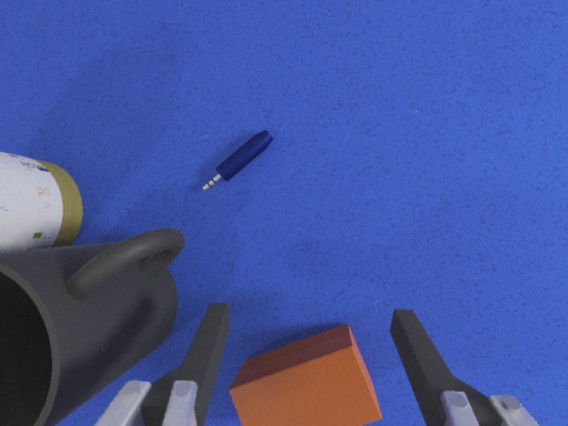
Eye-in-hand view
What distance separates the plug at pixel column 241, row 158 from the camera? [metres] Leave out the unit.
0.172
Is the mug at pixel column 80, row 321 more distant from the camera than 0.3m? (Y/N)
N
I'd like the distance from the camera to the block at pixel column 307, row 384. [metres] Leave out the unit.
0.141
Find the depth of the spot at column 497, row 343. [metres] Leave out the unit.
0.160
